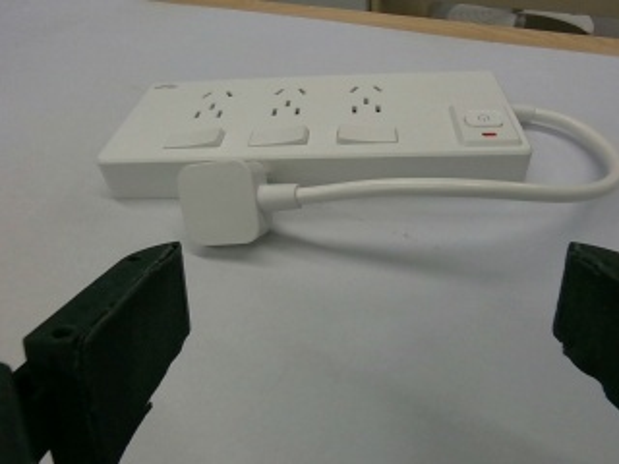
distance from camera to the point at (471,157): 8 in
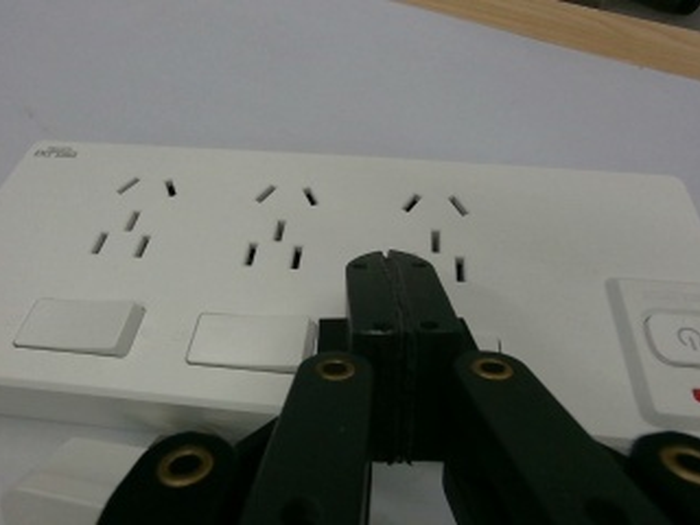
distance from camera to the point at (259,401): 4 in
